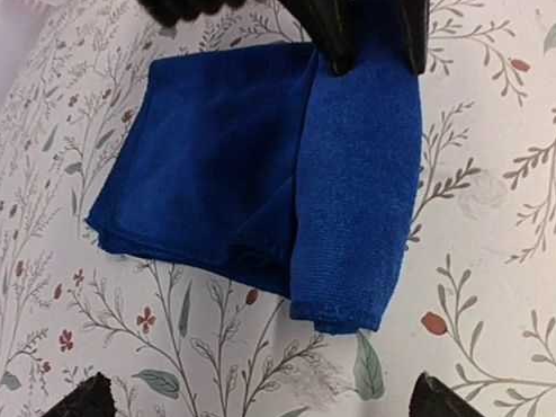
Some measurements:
From where the picture was taken, the spot at pixel 356,237 is about 5 in away.
The vector from the spot at pixel 356,237 to the spot at pixel 404,216 has a length of 1 in.
The spot at pixel 407,373 sits 5 in from the camera.
